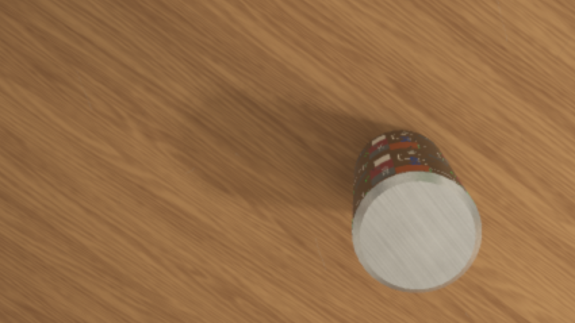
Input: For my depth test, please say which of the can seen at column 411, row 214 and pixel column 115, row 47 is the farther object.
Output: pixel column 115, row 47
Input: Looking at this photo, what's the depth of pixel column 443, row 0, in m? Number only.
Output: 0.365
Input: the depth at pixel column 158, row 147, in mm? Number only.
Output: 414
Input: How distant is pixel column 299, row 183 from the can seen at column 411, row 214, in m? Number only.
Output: 0.142
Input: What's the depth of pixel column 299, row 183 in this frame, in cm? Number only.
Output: 40.7
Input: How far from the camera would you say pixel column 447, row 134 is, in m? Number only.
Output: 0.385
